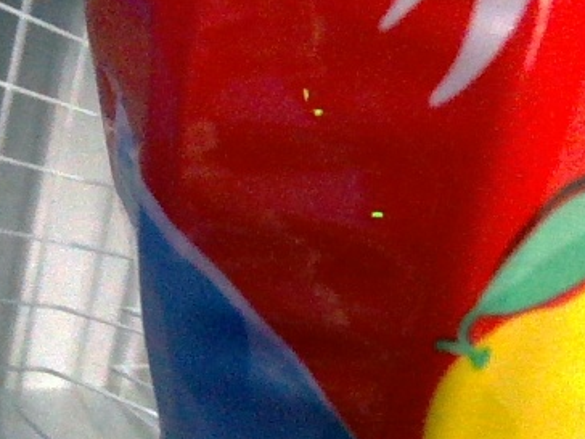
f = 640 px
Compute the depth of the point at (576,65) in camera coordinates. about 2.1in
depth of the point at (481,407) about 2.3in
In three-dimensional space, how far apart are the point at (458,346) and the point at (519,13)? about 1.1in
